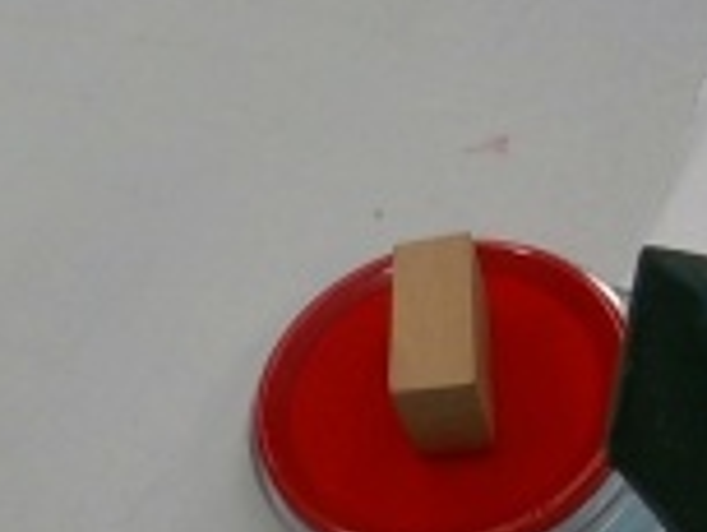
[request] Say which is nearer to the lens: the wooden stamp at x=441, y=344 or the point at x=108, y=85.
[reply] The nearer one is the wooden stamp at x=441, y=344.
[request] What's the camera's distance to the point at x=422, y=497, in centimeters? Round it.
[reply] The depth is 19 cm.
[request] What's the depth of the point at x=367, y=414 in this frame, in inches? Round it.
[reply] Depth: 8 in.
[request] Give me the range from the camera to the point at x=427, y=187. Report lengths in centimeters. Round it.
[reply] Maybe 26 cm.
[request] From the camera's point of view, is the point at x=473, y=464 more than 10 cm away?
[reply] yes
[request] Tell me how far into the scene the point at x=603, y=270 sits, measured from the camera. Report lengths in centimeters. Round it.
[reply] Roughly 23 cm from the viewpoint.
